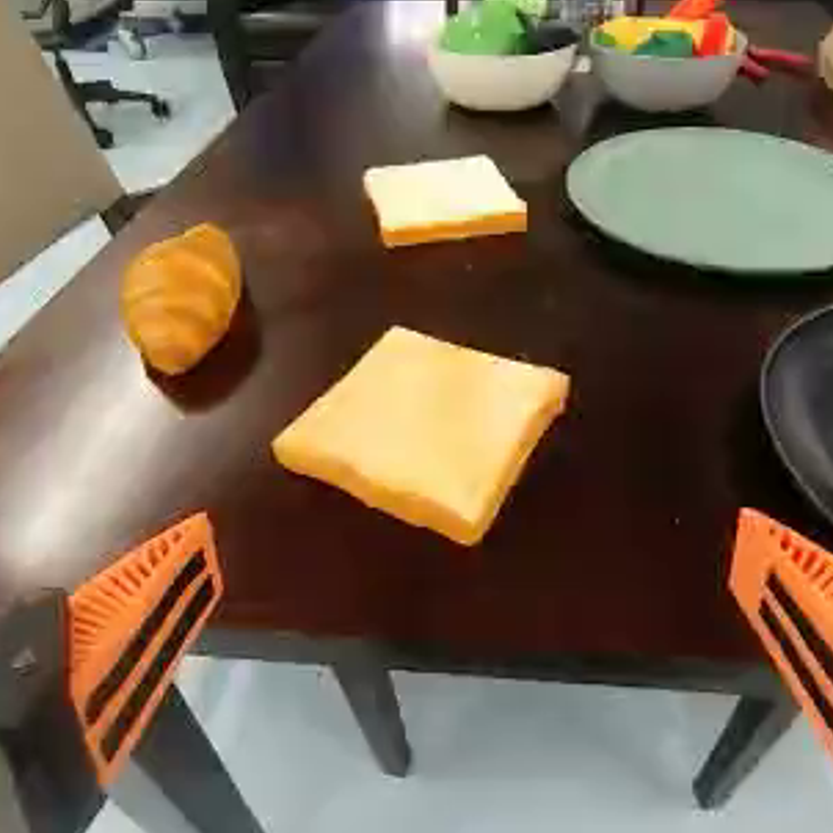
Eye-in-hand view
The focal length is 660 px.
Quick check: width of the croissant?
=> 8.6cm
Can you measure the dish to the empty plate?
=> 27.0cm
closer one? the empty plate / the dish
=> the dish
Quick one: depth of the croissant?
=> 37.8cm
